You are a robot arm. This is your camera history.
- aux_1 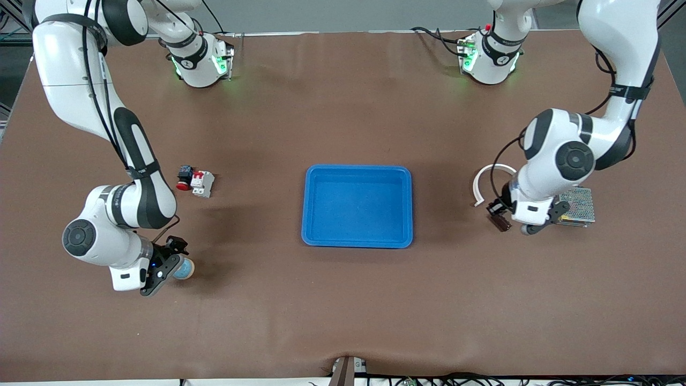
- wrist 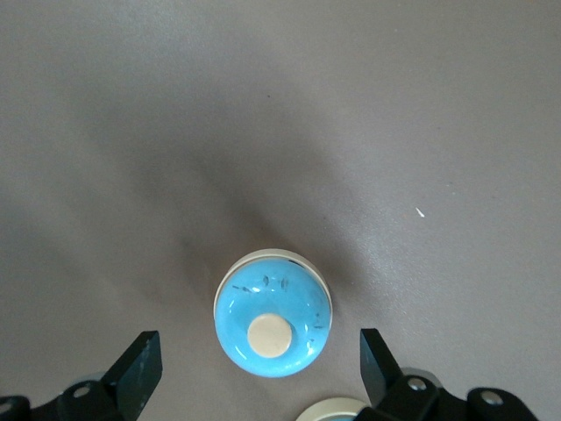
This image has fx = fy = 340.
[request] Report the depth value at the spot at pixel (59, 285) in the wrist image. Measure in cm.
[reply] 19.5 centimeters
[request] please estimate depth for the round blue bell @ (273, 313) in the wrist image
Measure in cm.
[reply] 15.3 centimeters
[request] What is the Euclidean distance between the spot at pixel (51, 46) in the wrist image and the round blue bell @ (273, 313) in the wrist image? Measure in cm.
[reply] 18.7 centimeters
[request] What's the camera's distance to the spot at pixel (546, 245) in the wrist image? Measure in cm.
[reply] 18.4 centimeters
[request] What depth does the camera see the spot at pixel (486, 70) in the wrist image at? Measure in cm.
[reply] 17.9 centimeters
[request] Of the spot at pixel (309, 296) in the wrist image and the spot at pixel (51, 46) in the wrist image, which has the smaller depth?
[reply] The spot at pixel (309, 296) in the wrist image
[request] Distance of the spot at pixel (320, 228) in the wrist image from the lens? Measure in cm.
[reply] 18.8 centimeters
